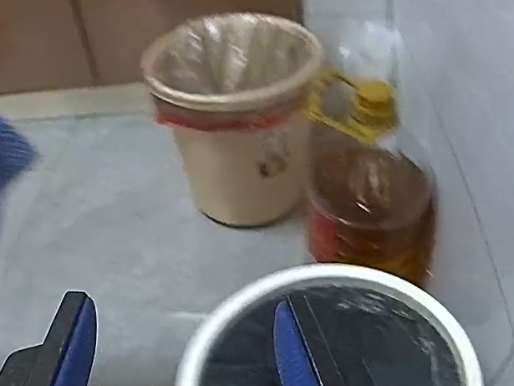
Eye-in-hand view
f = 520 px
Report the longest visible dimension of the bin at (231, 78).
Approximately 359 millimetres
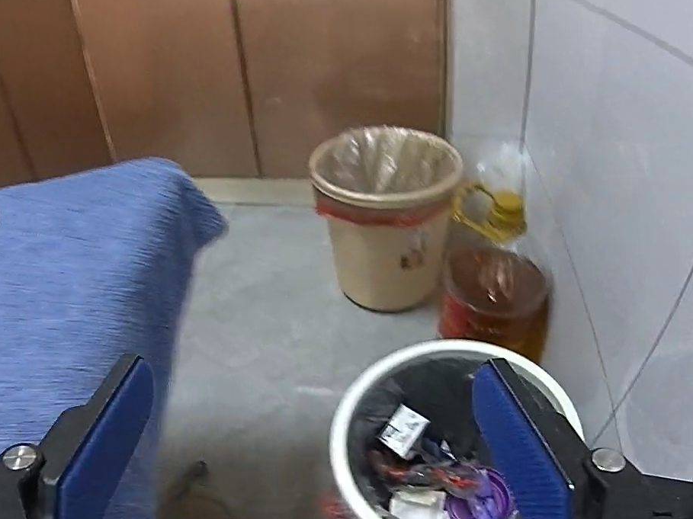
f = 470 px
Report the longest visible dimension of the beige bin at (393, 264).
Approximately 362 millimetres
